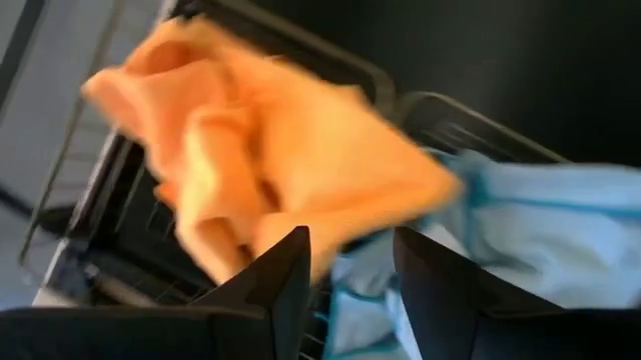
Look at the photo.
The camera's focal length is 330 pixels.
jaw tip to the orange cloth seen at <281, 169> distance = 5.4 in
